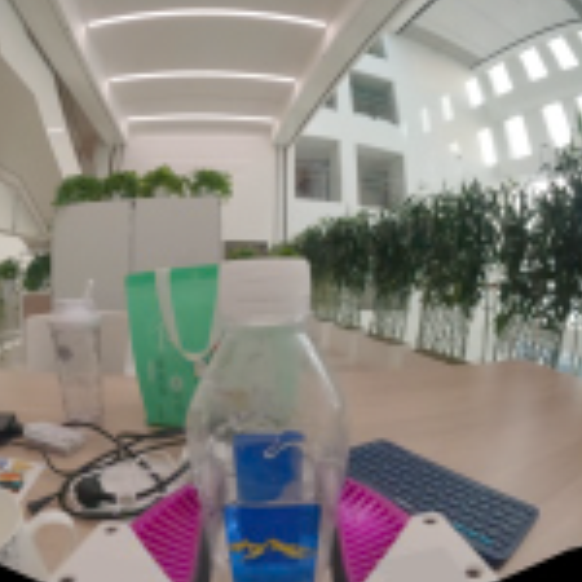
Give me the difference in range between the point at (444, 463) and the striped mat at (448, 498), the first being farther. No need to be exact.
98 mm
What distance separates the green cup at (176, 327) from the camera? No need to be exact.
494 mm
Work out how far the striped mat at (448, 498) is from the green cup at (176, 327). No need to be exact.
438 mm
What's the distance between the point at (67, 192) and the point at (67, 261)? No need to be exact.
660 mm
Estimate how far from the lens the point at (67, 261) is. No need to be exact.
2450 mm
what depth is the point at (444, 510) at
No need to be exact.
264 mm
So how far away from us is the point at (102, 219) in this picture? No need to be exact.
2542 mm
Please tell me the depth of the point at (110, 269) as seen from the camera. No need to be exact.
2565 mm
